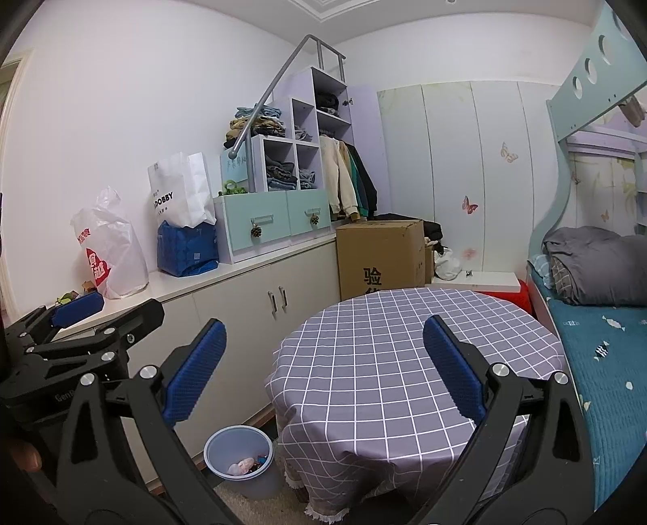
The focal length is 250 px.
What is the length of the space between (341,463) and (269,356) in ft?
2.91

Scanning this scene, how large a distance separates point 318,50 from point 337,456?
2.23m

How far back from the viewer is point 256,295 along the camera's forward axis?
3.266ft

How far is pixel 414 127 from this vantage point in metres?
1.66

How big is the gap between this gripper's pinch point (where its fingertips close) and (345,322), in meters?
0.46

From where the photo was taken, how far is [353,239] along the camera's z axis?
4.473 ft

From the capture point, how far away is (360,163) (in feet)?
5.59

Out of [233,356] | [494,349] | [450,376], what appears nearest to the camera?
[450,376]

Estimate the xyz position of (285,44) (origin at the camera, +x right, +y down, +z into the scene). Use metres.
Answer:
(-0.351, -1.826, 1.632)

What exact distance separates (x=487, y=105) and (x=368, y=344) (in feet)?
6.05

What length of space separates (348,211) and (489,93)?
4.662ft

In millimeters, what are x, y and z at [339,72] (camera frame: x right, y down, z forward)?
(122, -1578, 1802)

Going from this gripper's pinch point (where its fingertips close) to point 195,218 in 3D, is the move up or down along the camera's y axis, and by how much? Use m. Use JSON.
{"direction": "up", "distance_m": 0.155}

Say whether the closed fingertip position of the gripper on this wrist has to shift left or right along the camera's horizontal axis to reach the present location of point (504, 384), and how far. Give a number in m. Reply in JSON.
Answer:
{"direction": "right", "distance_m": 0.057}

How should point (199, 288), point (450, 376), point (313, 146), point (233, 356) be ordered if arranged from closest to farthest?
point (450, 376)
point (199, 288)
point (233, 356)
point (313, 146)

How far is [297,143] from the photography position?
4.383 feet

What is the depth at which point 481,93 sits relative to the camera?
1.29m

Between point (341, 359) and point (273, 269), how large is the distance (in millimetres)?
709

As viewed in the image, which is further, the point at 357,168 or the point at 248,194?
the point at 357,168

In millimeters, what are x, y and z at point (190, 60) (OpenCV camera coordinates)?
(-817, -1148, 1010)

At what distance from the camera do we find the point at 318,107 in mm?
1656

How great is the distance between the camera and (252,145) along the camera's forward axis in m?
1.11

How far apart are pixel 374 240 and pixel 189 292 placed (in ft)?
3.02

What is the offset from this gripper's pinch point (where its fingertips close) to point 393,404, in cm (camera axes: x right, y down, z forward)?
(9.4, 18.1, 16.3)

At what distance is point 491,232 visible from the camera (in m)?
1.51

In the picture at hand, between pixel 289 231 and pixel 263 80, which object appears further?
pixel 263 80

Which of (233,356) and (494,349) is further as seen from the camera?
(233,356)
